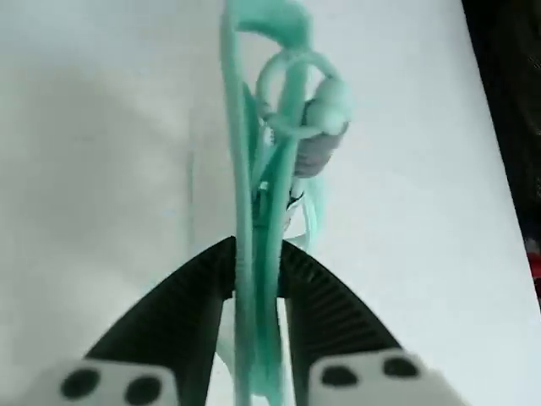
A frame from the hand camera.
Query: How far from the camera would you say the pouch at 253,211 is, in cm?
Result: 13.4
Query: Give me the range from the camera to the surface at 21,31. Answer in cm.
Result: 27.3
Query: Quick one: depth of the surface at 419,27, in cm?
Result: 41.9
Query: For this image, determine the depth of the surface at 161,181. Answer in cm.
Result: 30.9
